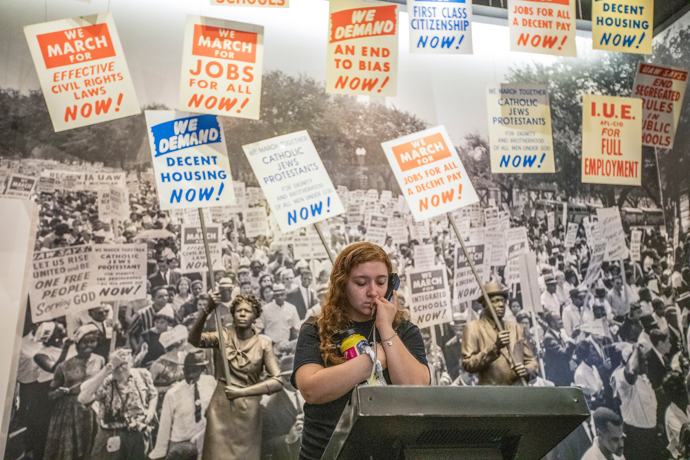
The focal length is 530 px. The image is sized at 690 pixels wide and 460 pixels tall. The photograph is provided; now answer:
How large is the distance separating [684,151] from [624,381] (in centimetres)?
223

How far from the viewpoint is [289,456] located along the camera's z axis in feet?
12.5

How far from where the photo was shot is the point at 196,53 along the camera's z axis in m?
3.44

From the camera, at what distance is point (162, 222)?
3.97 metres

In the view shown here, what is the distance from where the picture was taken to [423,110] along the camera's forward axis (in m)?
4.74

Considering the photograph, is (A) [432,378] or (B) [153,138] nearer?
(B) [153,138]

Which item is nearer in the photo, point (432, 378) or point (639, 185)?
point (432, 378)

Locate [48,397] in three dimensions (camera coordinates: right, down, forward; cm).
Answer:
(-194, 110, 347)

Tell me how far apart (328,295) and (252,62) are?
2.26 m

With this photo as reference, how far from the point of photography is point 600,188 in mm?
4957

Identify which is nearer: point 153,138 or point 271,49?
point 153,138

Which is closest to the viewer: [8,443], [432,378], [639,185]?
[8,443]

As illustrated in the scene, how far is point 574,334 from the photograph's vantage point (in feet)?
15.0

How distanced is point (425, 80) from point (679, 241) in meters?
2.76

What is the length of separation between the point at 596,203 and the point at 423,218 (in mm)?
2194

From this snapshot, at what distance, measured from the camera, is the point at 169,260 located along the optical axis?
12.9 ft

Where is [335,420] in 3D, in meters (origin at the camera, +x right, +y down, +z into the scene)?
(-0.03, 0.54, 1.50)

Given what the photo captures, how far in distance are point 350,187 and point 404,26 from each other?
1.66 meters

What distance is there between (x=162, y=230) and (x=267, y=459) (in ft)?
6.00

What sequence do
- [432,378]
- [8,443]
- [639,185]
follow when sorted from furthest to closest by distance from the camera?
[639,185]
[432,378]
[8,443]

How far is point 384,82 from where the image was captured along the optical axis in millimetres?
3592

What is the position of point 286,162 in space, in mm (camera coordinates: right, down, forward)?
(-408, -467, 3689)

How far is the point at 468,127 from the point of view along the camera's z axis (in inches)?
189
